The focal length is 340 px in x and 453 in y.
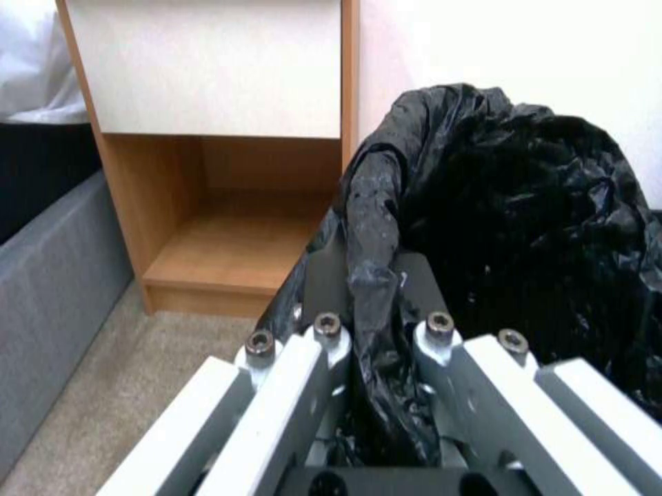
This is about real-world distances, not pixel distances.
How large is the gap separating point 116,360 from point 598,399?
66.2 cm

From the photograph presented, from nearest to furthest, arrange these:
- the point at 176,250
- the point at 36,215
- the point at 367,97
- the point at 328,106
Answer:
the point at 328,106 < the point at 36,215 < the point at 176,250 < the point at 367,97

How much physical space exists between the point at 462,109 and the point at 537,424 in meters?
0.126

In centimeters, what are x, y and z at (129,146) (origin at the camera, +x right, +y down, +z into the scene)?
(-33.5, -12.8, 56.5)

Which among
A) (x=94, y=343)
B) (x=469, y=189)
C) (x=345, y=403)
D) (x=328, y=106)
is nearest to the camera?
(x=345, y=403)

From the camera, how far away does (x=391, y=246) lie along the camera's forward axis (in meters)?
0.112

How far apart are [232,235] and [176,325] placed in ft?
0.558

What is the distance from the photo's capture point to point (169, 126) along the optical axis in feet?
1.604

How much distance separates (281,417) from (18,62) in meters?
0.603

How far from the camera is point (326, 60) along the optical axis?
1.402 feet

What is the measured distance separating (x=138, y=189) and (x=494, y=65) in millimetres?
727

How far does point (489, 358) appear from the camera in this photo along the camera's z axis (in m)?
0.079

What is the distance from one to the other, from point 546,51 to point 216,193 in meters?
0.764

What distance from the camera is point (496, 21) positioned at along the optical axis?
26.75 inches

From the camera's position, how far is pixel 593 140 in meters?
0.174

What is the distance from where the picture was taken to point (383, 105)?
0.764 m

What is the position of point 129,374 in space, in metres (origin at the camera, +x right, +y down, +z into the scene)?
(-0.329, 0.157, 0.553)

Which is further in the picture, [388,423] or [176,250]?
[176,250]

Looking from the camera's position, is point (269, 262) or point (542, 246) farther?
point (269, 262)

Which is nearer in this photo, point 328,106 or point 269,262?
point 328,106

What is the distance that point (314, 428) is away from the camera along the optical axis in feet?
0.273

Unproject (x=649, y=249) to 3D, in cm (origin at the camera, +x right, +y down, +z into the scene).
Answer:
(16.2, 0.0, 16.9)

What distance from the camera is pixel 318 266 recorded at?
0.118 metres
